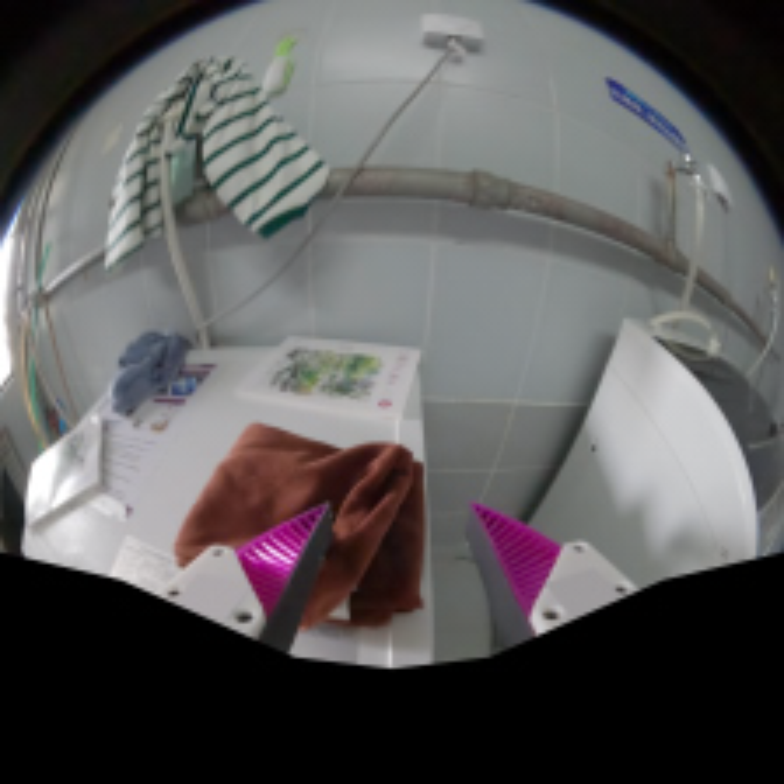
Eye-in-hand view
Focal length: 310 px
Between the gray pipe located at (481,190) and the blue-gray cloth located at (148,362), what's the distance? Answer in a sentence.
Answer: The straight-line distance between the gray pipe located at (481,190) and the blue-gray cloth located at (148,362) is 572 mm.
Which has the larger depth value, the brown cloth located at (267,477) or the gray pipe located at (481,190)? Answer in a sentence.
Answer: Of the brown cloth located at (267,477) and the gray pipe located at (481,190), the more distant from the viewpoint is the gray pipe.
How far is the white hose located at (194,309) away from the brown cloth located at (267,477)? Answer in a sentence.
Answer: The real-world distance between the white hose located at (194,309) and the brown cloth located at (267,477) is approximately 386 mm.
